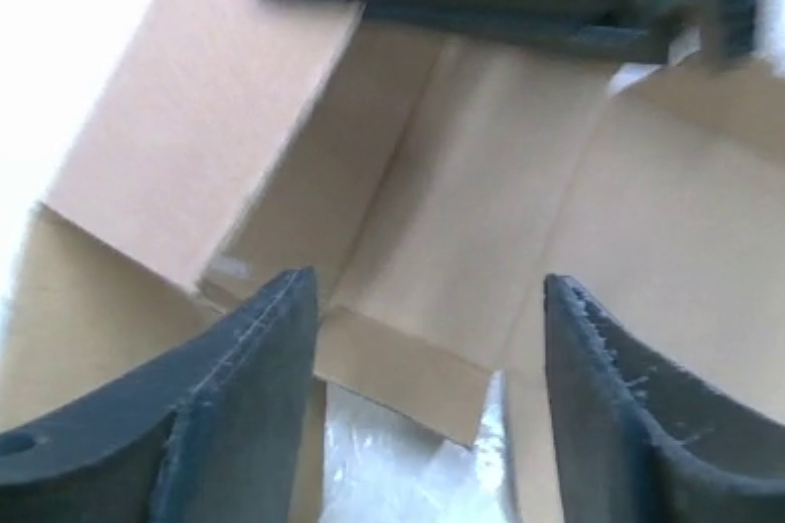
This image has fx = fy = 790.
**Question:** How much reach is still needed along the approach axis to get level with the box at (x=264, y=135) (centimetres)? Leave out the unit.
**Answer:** 2.6

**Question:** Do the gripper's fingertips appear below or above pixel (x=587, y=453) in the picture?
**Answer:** Above

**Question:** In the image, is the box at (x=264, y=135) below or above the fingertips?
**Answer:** Above

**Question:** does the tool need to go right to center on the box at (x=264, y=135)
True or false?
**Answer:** False

